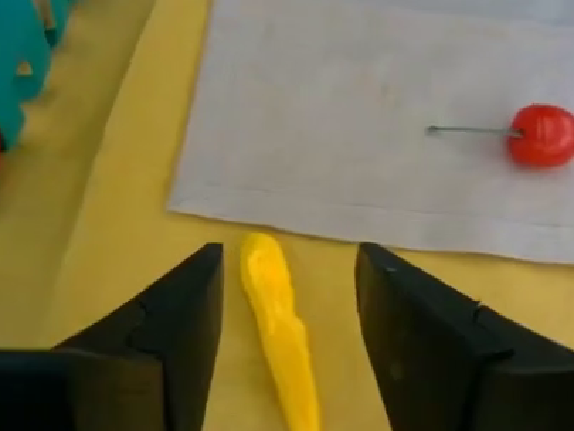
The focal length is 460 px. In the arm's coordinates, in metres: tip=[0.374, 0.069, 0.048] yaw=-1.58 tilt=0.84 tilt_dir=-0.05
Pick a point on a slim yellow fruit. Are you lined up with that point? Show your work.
Slim yellow fruit: pixel (265, 274)
Going straight down, the gripper lands at: (270, 307)
Error right in the image ≈ -0.001 m
Error up in the image ≈ 0.011 m
Image right, in the arm's axes = (cos(yaw), sin(yaw)) = (cos(-1.58), sin(-1.58)) = (-0.009, -1.000)
Image up, in the arm's axes = (-sin(yaw), cos(yaw)) = (1.000, -0.009)
Move = error right · image right + error up · image up = -0.001 · (-0.009, -1.000) + 0.011 · (1.000, -0.009) = (0.011, 0.001) m
Target = tip + move = (0.374, 0.069) + (0.011, 0.001) = (0.385, 0.070) m
Length of the move = √(0.011² + 0.001²) = 0.011 m
Lined up (within 0.02 m)? 0.011 < 0.02, so yes
